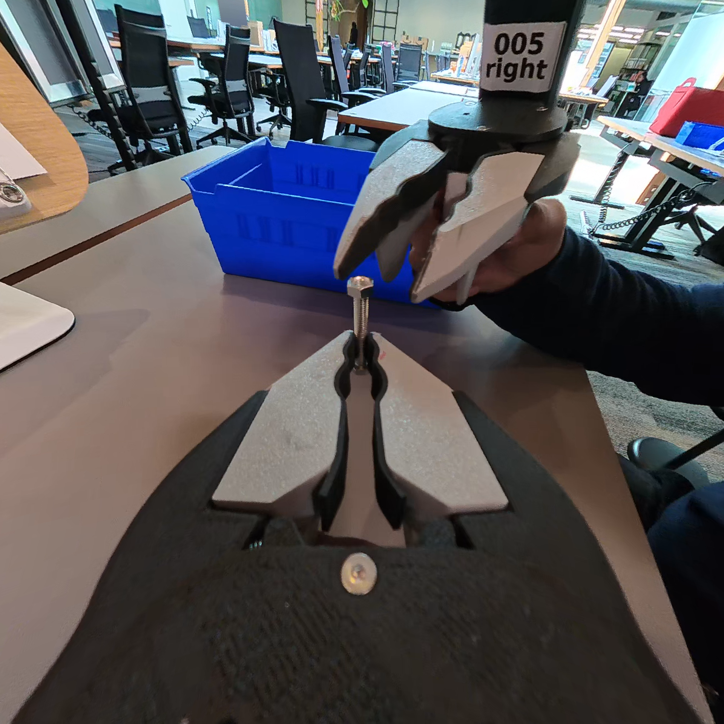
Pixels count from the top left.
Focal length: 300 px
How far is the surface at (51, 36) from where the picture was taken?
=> Around 53.8 centimetres.
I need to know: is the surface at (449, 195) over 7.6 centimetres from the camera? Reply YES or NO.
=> YES.
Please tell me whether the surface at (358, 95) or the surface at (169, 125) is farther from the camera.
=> The surface at (169, 125).
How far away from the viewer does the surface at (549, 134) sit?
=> Around 14.8 centimetres.
